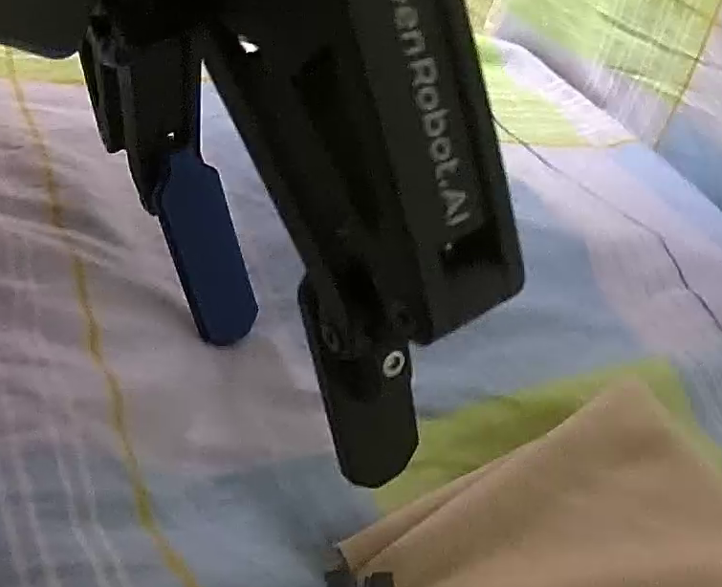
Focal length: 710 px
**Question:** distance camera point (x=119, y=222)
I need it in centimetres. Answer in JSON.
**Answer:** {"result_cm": 21.3}

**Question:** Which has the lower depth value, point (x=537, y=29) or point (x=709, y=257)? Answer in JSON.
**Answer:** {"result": "point (x=709, y=257)"}

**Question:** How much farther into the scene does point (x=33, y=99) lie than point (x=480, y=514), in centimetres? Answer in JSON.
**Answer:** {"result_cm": 9.9}

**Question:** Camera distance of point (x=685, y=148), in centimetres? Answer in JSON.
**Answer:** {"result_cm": 44.5}

